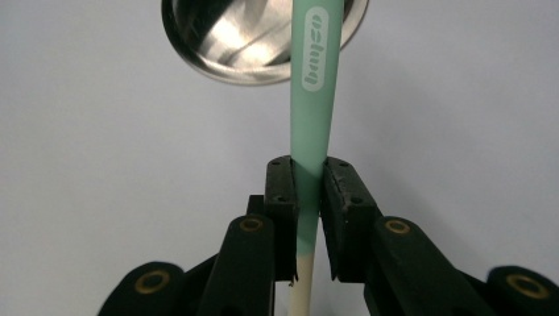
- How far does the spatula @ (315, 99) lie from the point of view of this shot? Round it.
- 0.08 metres
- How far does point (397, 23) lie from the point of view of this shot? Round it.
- 0.18 metres
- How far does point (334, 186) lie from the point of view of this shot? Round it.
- 0.08 metres
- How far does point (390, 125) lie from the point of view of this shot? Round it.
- 0.17 metres
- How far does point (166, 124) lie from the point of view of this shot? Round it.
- 0.19 metres
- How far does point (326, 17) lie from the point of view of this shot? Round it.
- 0.07 metres
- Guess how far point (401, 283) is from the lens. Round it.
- 0.05 metres
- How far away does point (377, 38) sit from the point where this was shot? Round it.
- 0.18 metres
